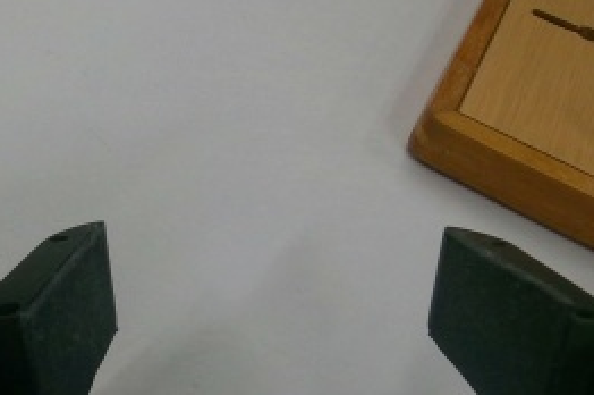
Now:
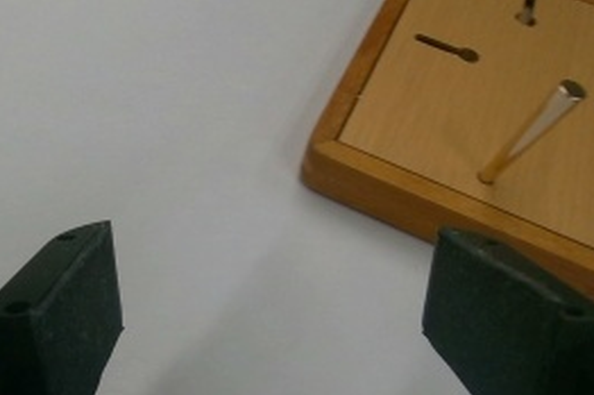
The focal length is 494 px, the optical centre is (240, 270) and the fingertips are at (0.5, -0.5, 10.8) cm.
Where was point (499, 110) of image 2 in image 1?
out of view
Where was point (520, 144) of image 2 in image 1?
out of view
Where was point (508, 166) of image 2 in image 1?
out of view
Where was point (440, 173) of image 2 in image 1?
[565, 152]
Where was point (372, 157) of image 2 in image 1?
[495, 131]
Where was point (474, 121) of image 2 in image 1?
out of view
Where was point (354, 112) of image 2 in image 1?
[474, 84]
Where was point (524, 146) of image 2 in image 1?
out of view
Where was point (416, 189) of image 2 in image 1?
[541, 167]
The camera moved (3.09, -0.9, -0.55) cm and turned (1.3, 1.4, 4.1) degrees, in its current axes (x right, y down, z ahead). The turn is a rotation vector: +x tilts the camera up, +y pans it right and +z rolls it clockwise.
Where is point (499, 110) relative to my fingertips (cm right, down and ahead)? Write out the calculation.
Match in image 1: out of view, so can't triangulate
Estimated depth ~ 18.8 cm
Right of the camera = (x - centre x) * depth / focal length = (499 - 240) * 18.8 / 494 = 9.9 cm
Down from the camera = (y - centre y) * depth / focal length = (110 - 270) * 18.8 / 494 = -6.1 cm
From the fingertips = (right, down, depth) - fingertips = (9.9, -6.1, 18.8) - (0.5, -0.5, 10.8) = (9.4, -5.6, 8.0) cm
Between the fingers? no
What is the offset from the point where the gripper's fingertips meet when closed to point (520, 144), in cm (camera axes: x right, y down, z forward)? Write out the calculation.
Match in image 1: out of view, so can't triangulate
Estimated depth ~ 15.4 cm
Right of the camera = (x - centre x) * depth / focal length = (520 - 240) * 15.4 / 494 = 8.7 cm
Down from the camera = (y - centre y) * depth / focal length = (144 - 270) * 15.4 / 494 = -3.9 cm
From the fingertips = (right, down, depth) - fingertips = (8.7, -3.9, 15.4) - (0.5, -0.5, 10.8) = (8.2, -3.4, 4.6) cm
Between the fingers? no
